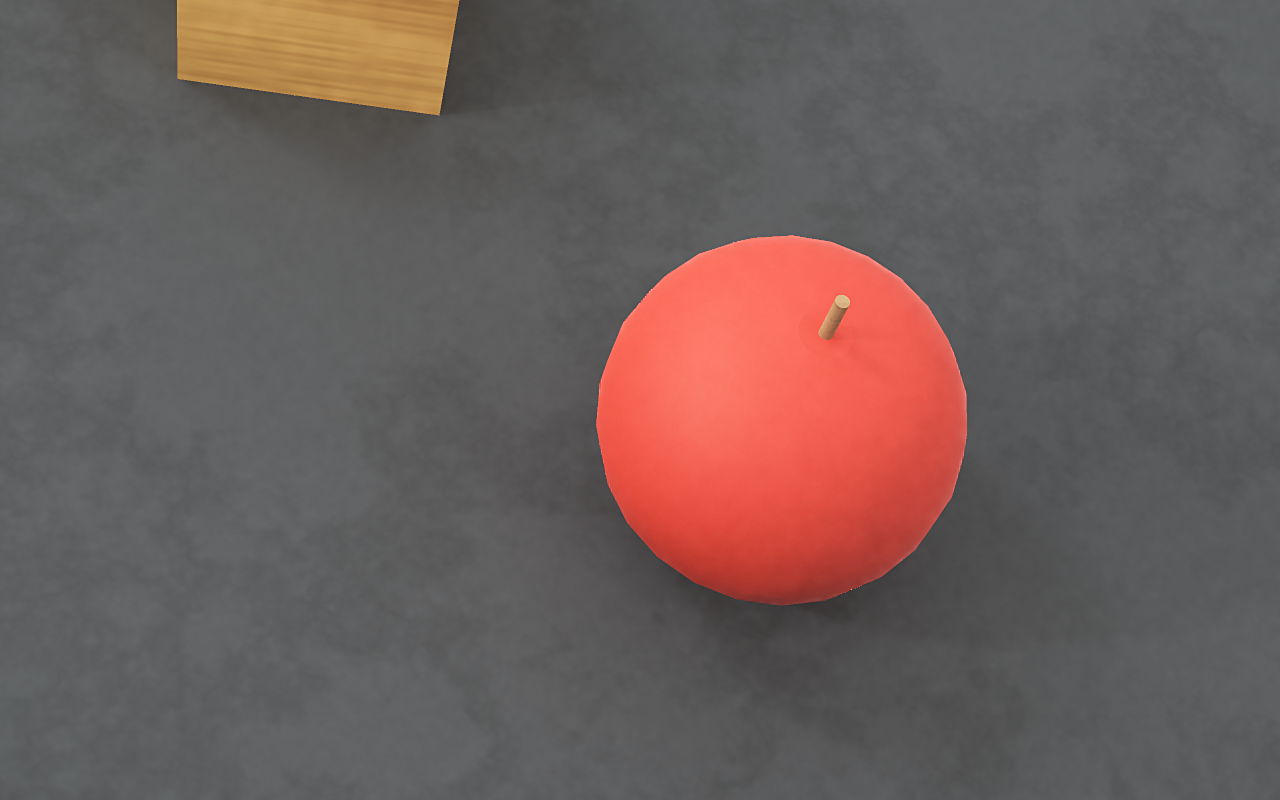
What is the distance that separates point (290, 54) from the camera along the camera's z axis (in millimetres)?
404

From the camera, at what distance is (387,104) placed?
1.369 feet

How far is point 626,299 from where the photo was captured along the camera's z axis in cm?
40.7

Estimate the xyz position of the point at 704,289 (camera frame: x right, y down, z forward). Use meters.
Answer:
(0.011, -0.019, 0.346)

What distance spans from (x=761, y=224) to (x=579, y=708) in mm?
114

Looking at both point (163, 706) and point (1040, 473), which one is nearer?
point (163, 706)

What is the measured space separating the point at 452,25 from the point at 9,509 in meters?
0.123

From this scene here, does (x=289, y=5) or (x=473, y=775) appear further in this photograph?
(x=289, y=5)

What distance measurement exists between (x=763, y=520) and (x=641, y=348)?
0.036 meters

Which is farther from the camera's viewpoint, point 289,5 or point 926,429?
point 289,5

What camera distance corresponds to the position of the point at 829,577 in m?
0.347

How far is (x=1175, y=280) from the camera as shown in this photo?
43.5 centimetres

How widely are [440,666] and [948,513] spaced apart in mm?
104

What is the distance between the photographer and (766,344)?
0.337m

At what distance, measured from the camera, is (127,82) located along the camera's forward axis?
1.344 feet

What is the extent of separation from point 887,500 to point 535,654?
0.071 metres

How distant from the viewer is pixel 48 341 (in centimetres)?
37.9

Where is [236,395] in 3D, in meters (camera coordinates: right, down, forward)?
(-0.075, -0.001, 0.381)

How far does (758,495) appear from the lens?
0.335 m

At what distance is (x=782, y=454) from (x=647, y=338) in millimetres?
33

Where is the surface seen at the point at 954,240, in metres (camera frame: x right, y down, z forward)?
(0.066, -0.033, 0.429)
